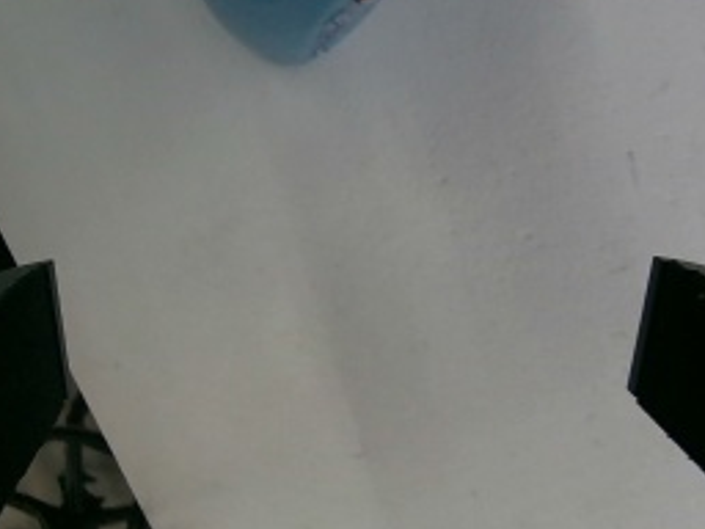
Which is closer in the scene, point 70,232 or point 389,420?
point 70,232

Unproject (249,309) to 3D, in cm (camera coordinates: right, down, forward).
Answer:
(-4.2, 1.8, 23.8)

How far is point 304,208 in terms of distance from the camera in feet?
0.754

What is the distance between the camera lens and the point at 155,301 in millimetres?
233

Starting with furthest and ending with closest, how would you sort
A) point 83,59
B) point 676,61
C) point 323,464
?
point 323,464 > point 676,61 > point 83,59

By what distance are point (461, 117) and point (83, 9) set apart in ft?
0.471

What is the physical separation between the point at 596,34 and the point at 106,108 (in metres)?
0.182

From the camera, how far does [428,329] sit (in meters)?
0.248

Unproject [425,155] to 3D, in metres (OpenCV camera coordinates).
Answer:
(0.027, -0.041, 0.230)

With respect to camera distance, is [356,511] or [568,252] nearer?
[568,252]

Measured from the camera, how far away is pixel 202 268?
0.232 metres

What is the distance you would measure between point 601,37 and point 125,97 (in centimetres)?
17.6

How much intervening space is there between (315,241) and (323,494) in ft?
0.368

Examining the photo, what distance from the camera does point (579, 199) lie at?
24.0 cm

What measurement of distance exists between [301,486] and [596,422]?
12.7 cm

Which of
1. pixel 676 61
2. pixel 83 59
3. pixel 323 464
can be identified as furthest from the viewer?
pixel 323 464

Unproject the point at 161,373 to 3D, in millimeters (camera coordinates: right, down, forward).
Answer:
(-79, 45, 241)

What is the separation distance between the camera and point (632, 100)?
232mm

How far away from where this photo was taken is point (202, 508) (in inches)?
10.16

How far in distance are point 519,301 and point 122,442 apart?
17.4 cm

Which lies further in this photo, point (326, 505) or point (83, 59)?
point (326, 505)

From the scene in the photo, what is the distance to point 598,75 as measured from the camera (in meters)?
0.229

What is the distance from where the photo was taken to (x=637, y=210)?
0.244 m
